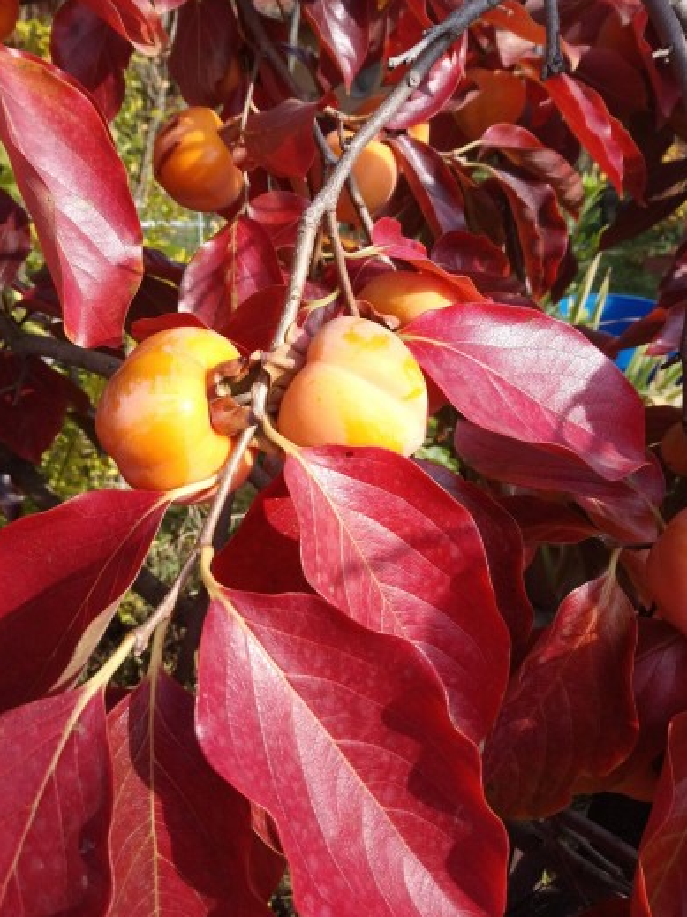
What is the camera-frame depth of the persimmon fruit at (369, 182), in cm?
88.6
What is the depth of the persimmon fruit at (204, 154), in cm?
81.4
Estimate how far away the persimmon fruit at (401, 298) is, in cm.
59.6
